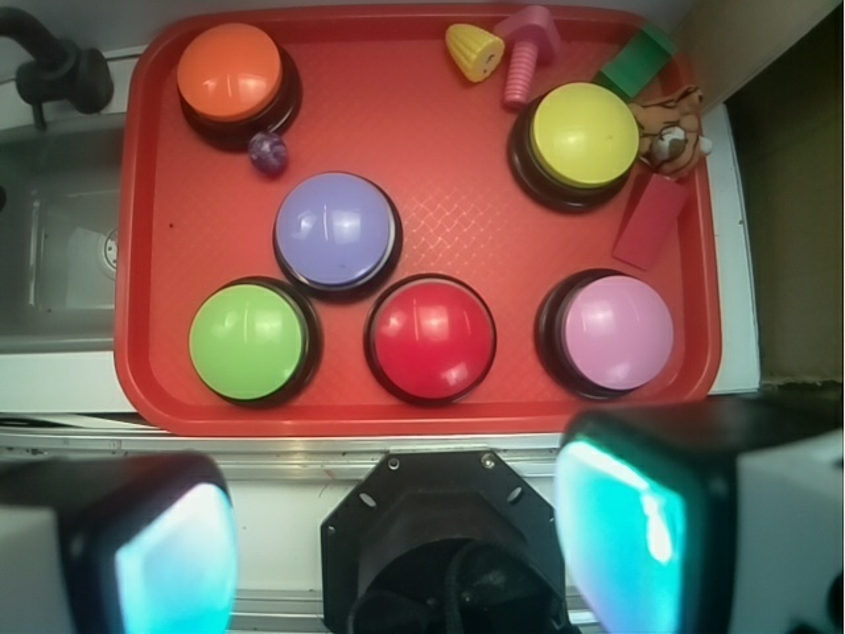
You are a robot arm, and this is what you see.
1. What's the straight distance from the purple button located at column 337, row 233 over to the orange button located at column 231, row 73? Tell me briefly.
approx 5.0 inches
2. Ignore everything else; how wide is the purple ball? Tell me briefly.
Somewhere near 1.1 inches.
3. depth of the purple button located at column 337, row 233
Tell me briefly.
10.6 inches, roughly.
